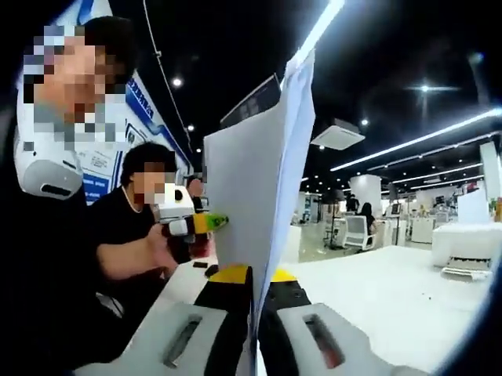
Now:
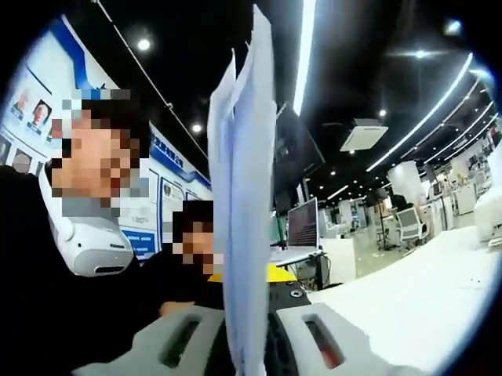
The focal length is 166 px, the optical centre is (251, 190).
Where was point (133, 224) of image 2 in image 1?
[91, 167]
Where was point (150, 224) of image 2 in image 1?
[107, 170]
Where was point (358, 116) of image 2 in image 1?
[340, 117]
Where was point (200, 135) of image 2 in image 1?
[178, 90]
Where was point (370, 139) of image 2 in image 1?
[344, 141]
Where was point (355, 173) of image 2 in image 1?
[318, 168]
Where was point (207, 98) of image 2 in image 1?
[198, 56]
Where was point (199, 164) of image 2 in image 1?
[169, 119]
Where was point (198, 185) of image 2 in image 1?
[162, 139]
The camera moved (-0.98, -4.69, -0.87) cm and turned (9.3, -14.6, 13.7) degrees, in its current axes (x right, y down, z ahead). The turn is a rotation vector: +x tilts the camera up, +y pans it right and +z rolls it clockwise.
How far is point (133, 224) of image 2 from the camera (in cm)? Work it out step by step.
In image 1: (91, 167)
Lens distortion: too large to triangulate
Depth ≈ 136.1 cm
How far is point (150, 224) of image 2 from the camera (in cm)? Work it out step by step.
In image 1: (107, 170)
Lens distortion: too large to triangulate
Depth ≈ 162.2 cm
